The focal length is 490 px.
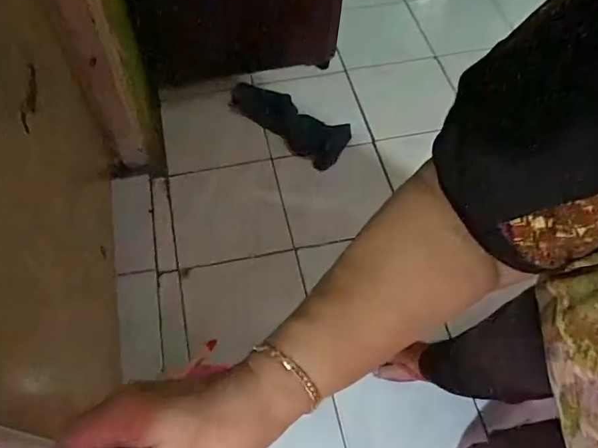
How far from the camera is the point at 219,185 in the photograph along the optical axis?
131.5 cm

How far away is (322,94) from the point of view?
1.549m

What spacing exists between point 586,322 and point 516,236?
6.2 cm

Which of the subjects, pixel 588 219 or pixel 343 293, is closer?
pixel 588 219

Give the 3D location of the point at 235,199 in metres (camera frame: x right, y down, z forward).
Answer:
(-0.179, -0.068, 1.322)

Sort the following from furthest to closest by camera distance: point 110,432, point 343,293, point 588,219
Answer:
point 343,293
point 588,219
point 110,432

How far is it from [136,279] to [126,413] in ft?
3.004

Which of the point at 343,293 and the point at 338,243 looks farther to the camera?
the point at 338,243

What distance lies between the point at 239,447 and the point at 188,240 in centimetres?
109.2

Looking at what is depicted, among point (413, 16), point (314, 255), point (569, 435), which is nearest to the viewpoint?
point (569, 435)

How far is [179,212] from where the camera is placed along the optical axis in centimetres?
129.9

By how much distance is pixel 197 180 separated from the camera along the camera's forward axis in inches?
50.74

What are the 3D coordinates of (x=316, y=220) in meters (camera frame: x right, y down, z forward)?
(0.043, -0.009, 1.390)

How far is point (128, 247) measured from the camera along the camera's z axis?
3.658 feet

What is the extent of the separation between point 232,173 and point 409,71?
0.691 m

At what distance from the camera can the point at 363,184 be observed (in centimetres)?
141.7

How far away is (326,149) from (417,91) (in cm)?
42.7

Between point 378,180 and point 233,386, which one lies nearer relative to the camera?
point 233,386

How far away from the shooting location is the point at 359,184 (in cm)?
141.6

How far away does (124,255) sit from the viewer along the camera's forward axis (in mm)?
1108

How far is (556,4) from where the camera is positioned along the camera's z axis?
292mm

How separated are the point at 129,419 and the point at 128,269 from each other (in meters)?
0.927

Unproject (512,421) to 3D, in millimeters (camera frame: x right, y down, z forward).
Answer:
(420, 394, 993)
